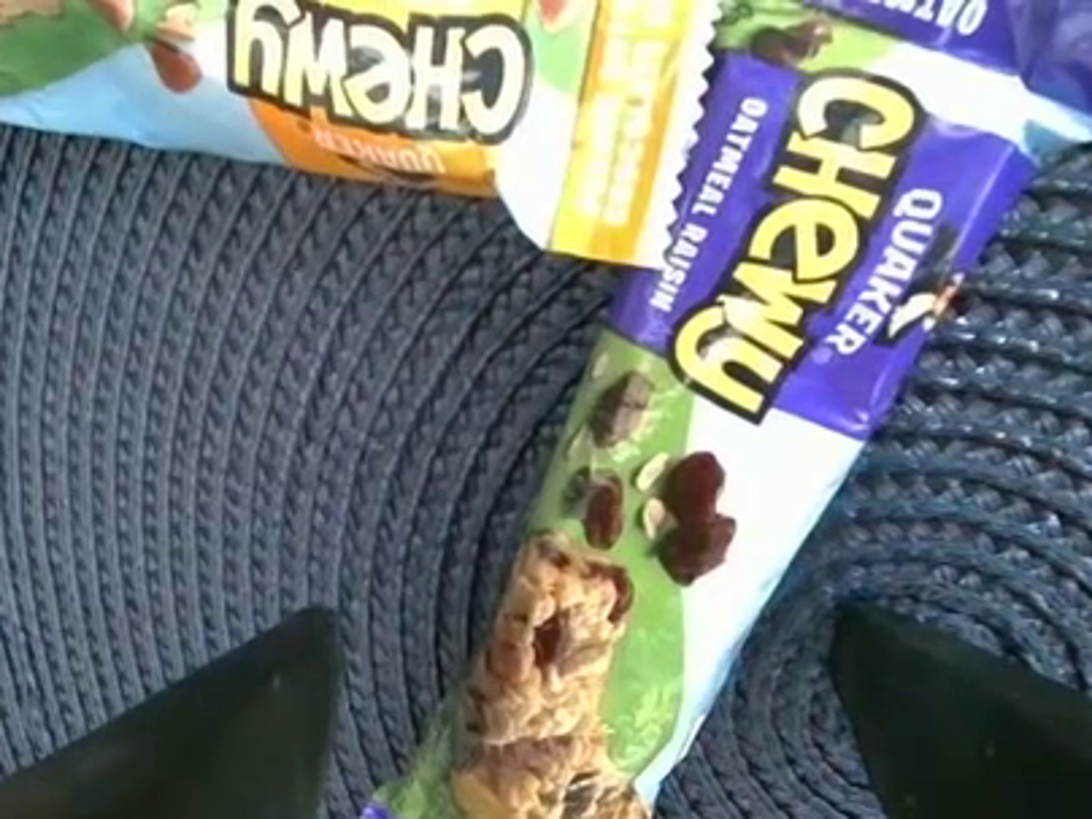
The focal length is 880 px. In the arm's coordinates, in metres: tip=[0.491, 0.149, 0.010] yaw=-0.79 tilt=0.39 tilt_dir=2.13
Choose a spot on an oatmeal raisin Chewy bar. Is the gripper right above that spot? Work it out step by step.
Oatmeal raisin Chewy bar: at (677, 514)
Spot straight below the gripper: (600, 635)
Gap right in the image ≈ 0.011 m
Gap up in the image ≈ 0.019 m
Image right, in the arm's axes = (cos(yaw), sin(yaw)) = (cos(-0.79), sin(-0.79)) = (0.704, -0.710)
Image up, in the arm's axes = (-sin(yaw), cos(yaw)) = (0.710, 0.704)
Move = gap right × image right + gap up × image up = 0.011 × (0.704, -0.710) + 0.019 × (0.710, 0.704) = (0.021, 0.006) m
Goal = tip + move = (0.491, 0.149) + (0.021, 0.006) = (0.512, 0.155) m
Length of the move = √(0.021² + 0.006²) = 0.022 m
Lined up (within 0.02 m)? 0.022 ≥ 0.02, so no
